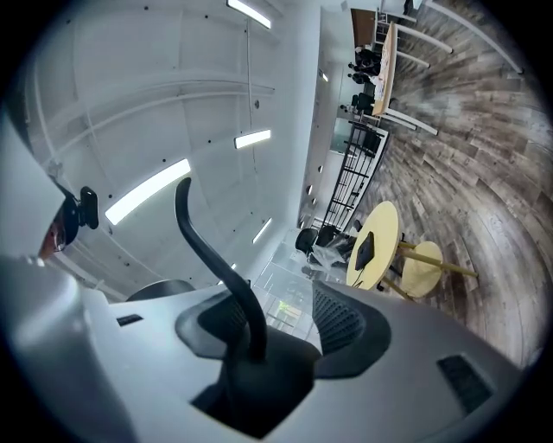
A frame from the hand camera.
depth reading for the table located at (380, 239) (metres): 0.63
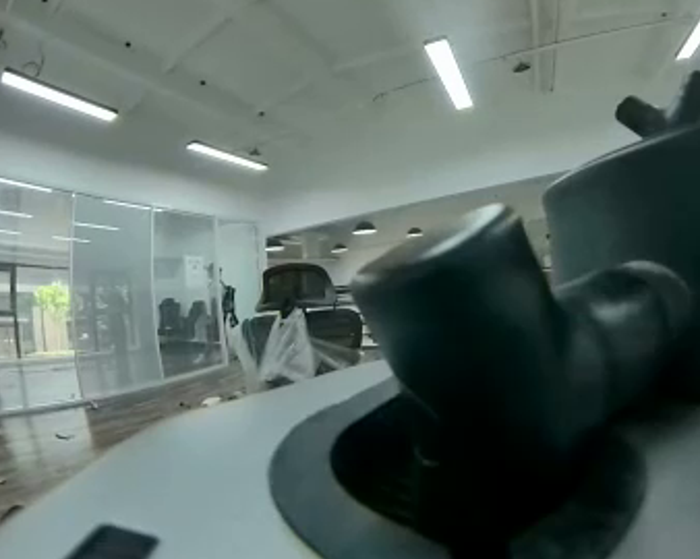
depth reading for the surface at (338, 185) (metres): 5.40
